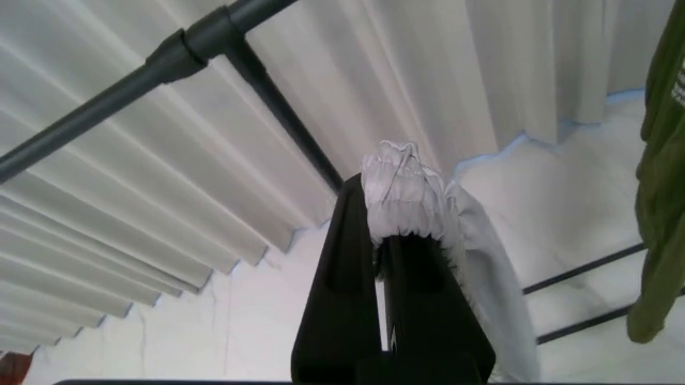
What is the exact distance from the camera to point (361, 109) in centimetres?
118.8

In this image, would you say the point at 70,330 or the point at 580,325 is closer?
the point at 580,325

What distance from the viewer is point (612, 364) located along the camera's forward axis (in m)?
0.923

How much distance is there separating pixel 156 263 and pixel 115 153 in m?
0.624

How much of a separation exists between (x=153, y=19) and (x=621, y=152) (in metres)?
1.508

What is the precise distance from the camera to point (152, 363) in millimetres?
1618

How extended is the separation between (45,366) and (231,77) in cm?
212.1

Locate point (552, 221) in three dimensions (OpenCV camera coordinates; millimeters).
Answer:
(716, 99, 1182)

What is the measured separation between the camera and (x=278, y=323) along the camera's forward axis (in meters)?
1.444

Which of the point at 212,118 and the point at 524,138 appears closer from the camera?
the point at 212,118

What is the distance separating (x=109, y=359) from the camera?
5.731ft

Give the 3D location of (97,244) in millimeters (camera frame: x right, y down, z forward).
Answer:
(-975, 205, 1363)

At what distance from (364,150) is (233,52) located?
999 millimetres

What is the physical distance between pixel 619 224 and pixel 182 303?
1.870 meters

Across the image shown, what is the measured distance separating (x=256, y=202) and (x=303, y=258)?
1.119 ft

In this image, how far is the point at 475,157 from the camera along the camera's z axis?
1457 mm

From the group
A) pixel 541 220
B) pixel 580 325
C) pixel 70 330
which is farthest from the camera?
pixel 70 330

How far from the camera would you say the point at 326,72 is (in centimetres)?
107.4

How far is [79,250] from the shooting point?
138.4 centimetres

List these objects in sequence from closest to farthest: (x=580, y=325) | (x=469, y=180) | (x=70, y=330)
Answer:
(x=580, y=325)
(x=469, y=180)
(x=70, y=330)

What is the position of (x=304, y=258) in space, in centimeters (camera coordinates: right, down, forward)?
(-17.4, 29.8, 158.7)

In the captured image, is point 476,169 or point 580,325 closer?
point 580,325

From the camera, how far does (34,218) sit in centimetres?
121.0
